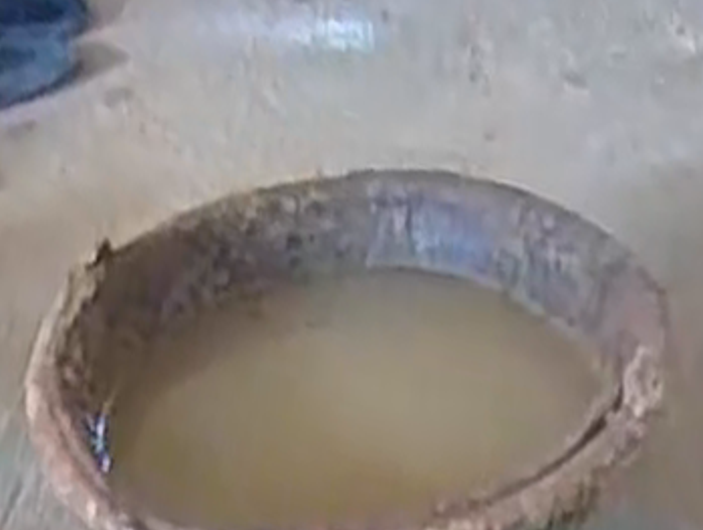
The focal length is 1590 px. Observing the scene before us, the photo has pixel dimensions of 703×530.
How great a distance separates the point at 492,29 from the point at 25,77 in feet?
1.24

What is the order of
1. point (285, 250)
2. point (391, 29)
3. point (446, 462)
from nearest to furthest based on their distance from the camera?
1. point (446, 462)
2. point (285, 250)
3. point (391, 29)

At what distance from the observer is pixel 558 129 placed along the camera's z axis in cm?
112.5

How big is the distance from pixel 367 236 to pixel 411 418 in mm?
100

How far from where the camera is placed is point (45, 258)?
1036 mm

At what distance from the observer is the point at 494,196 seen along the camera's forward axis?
2.411 feet

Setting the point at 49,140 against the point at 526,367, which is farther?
the point at 49,140

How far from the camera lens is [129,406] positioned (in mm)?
685

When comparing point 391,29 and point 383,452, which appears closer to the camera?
point 383,452

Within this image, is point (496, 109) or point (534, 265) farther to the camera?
point (496, 109)

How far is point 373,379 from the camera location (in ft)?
2.32

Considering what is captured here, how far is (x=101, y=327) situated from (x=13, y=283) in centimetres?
32.3

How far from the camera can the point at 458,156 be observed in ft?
3.75

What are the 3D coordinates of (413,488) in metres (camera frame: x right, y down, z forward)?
(0.026, 0.095, 0.686)

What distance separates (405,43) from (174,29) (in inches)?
8.44

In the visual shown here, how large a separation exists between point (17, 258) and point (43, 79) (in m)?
0.23

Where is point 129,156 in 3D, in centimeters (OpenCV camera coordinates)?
(-16.9, -8.3, 120.6)

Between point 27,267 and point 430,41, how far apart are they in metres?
0.41

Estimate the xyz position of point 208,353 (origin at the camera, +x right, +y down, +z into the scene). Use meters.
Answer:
(-0.064, 0.039, 0.712)

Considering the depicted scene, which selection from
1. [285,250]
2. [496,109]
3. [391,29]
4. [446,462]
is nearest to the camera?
[446,462]

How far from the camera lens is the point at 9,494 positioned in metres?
0.83

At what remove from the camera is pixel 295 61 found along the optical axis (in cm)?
124.4

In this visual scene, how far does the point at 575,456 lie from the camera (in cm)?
57.5
